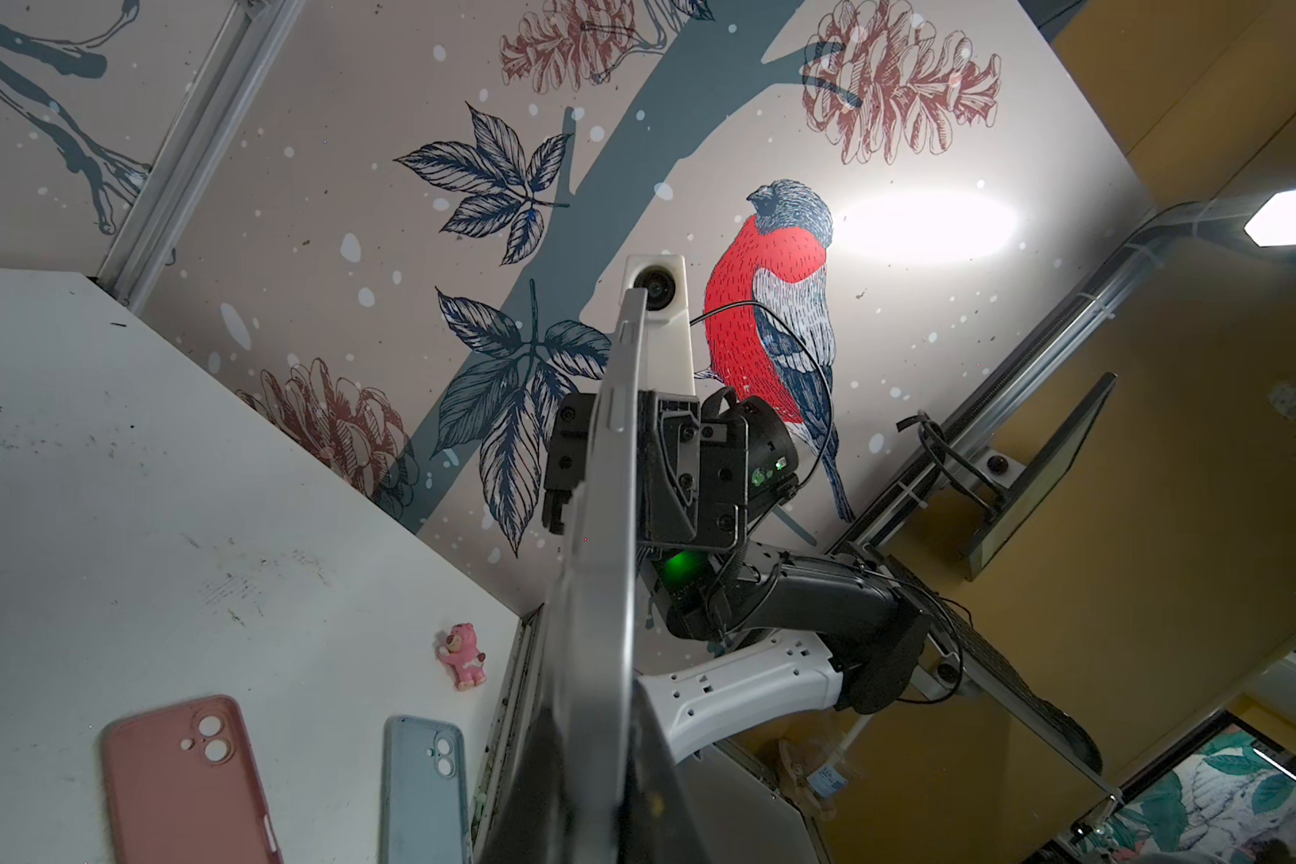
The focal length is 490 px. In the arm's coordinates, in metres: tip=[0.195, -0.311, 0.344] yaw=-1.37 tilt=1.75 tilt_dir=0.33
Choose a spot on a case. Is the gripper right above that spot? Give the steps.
Case: at (191, 822)
Spot straight below the gripper: below the image
Gap right in the image ≈ -0.057 m
Gap up in the image ≈ 0.166 m
Image right, in the arm's axes = (cos(yaw), sin(yaw)) = (cos(-1.37), sin(-1.37)) = (0.199, -0.980)
Image up, in the arm's axes = (-sin(yaw), cos(yaw)) = (0.980, 0.199)
Move = gap right × image right + gap up × image up = -0.057 × (0.199, -0.980) + 0.166 × (0.980, 0.199) = (0.151, 0.089) m
Target = tip + move = (0.195, -0.311) + (0.151, 0.089) = (0.346, -0.222) m
Distance to move = √(0.151² + 0.089²) = 0.175 m
Lined up (within 0.02 m)? 0.175 ≥ 0.02, so no
